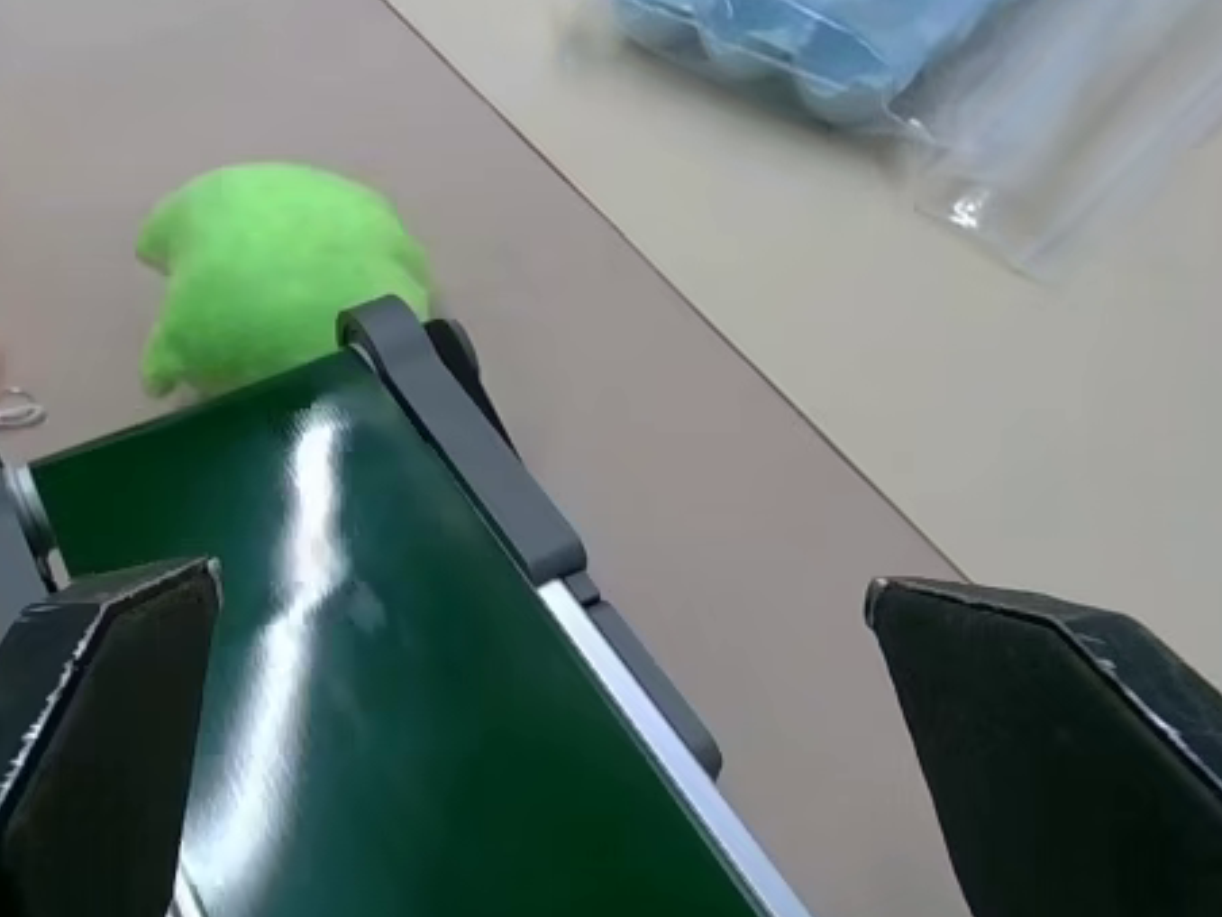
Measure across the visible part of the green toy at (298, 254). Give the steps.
Physical span ≈ 7.1 cm
Endpoints: (165, 299), (398, 221)
Span in pixels = √((398 − 165)² + (299 − 221)²) = 246 px
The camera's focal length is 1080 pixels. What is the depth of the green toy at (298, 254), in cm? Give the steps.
Distance = focal length × physical span / span in pixels = 1080 × 7.1 / 246 = 31.2 cm
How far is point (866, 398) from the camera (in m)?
0.33
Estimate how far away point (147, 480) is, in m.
0.22
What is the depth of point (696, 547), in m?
0.30
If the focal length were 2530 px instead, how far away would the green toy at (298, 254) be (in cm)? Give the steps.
Distance = focal length × physical span / span in pixels = 2530 × 7.1 / 246 = 73.0 cm
